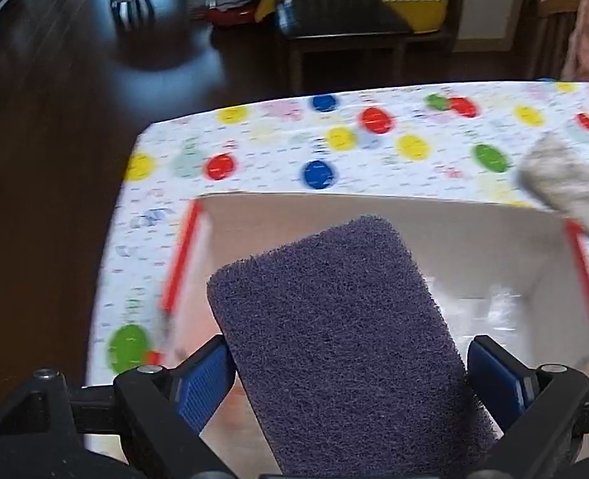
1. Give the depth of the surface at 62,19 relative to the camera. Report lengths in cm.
272.4 centimetres
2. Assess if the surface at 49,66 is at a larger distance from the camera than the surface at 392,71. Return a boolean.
true
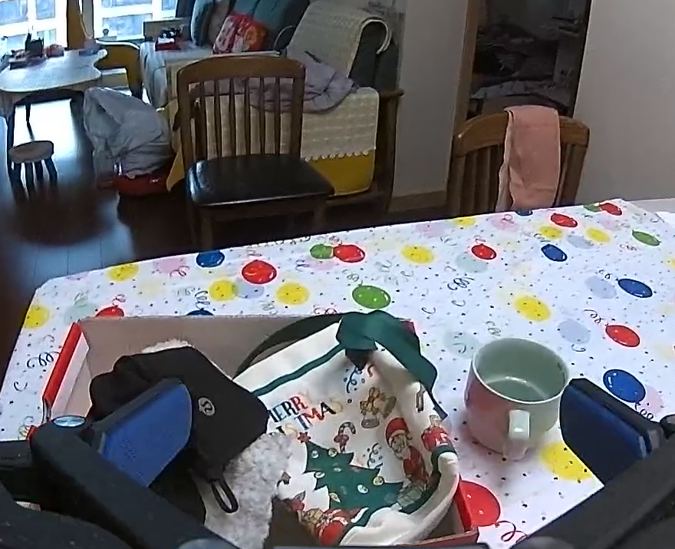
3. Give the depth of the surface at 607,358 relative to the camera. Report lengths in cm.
59.1 centimetres
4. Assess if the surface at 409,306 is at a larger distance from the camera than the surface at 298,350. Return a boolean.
true
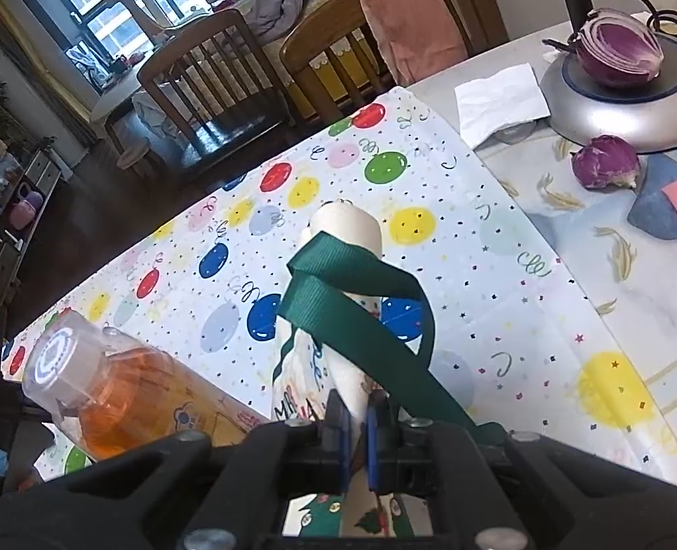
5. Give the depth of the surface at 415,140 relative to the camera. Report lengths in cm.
42.7 centimetres
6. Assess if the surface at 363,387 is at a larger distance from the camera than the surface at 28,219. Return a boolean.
false
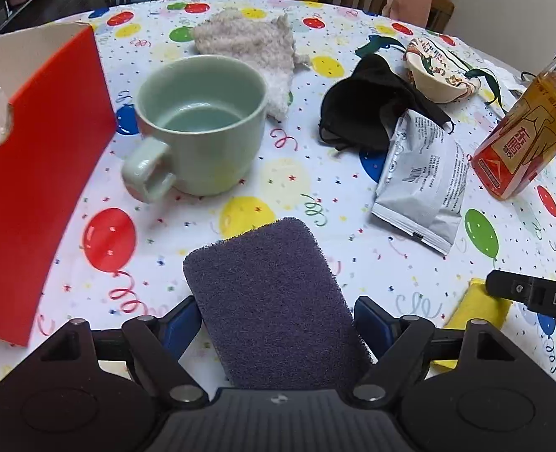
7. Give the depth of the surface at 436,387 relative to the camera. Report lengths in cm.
5.5 centimetres
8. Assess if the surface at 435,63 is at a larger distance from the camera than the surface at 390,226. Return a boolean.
true
